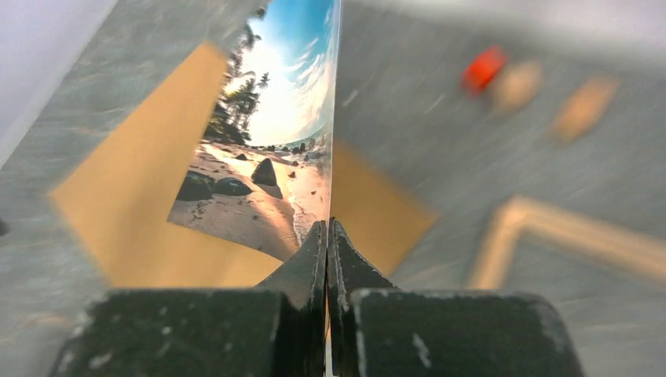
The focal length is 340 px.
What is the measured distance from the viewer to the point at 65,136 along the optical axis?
475 mm

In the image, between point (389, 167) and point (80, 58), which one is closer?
point (389, 167)

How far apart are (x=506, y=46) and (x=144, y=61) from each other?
0.48 meters

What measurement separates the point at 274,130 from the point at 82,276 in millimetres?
288

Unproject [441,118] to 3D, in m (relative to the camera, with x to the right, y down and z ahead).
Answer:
(0.121, -0.078, 0.372)

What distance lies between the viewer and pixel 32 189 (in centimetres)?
45.8

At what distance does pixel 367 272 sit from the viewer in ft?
0.29

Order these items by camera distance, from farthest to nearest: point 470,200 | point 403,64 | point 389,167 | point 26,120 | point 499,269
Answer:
point 26,120, point 403,64, point 389,167, point 470,200, point 499,269

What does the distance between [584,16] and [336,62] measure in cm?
27.7

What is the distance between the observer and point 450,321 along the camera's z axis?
32 mm

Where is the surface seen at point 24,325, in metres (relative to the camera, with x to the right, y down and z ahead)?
(-0.361, 0.160, 0.397)

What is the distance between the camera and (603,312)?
291 millimetres

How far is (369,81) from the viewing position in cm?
40.5

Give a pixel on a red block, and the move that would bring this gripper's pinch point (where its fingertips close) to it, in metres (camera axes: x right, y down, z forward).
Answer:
(483, 69), offset (0.160, -0.142, 0.203)

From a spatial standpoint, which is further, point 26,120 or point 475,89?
point 26,120

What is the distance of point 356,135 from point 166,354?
0.37m

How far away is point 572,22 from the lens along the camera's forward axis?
37.4 centimetres

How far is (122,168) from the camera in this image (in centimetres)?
43.8
